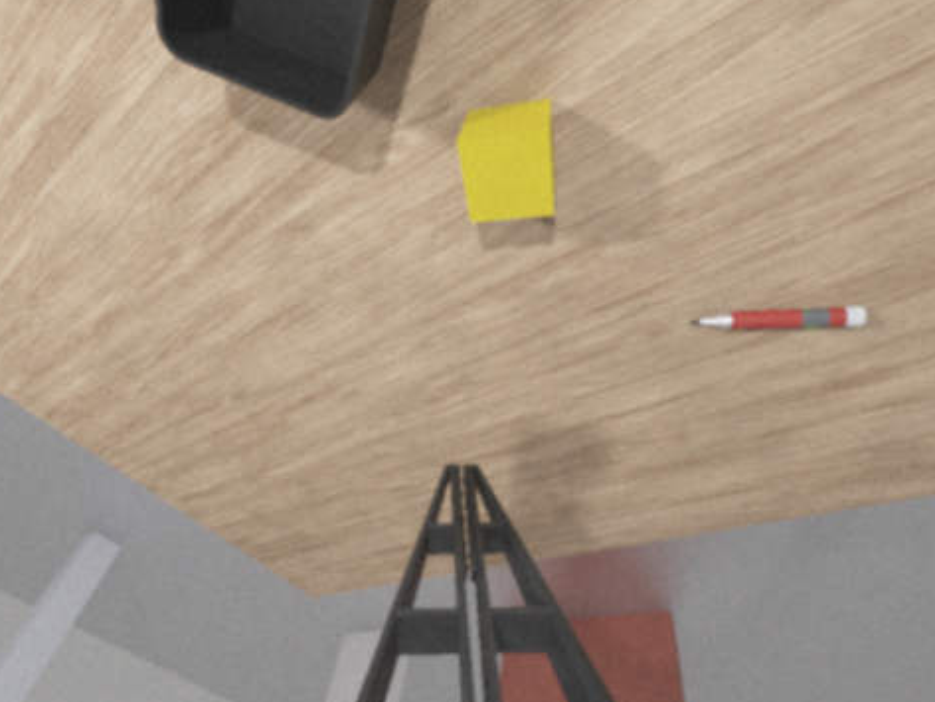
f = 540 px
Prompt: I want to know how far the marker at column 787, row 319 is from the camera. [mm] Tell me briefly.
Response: It's roughly 399 millimetres from the lens.

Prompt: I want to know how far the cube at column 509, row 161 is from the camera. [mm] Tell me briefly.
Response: It's roughly 318 millimetres from the lens.

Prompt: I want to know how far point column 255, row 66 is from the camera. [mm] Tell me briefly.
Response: It's roughly 318 millimetres from the lens.

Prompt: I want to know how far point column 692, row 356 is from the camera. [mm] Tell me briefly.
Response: It's roughly 454 millimetres from the lens.

